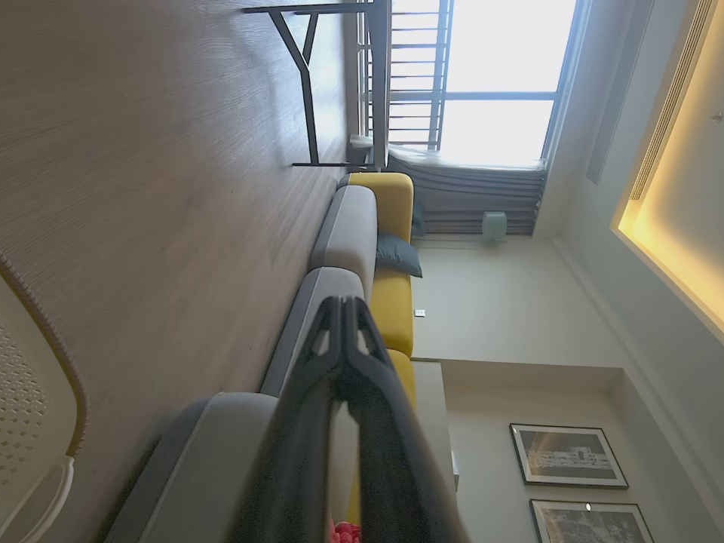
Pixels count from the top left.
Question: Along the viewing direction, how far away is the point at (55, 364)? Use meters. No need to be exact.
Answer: 0.4

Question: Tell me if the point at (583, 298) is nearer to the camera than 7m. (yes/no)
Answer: Yes.

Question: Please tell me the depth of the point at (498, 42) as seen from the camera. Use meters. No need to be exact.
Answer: 3.1

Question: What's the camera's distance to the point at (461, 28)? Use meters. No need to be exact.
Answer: 3.0

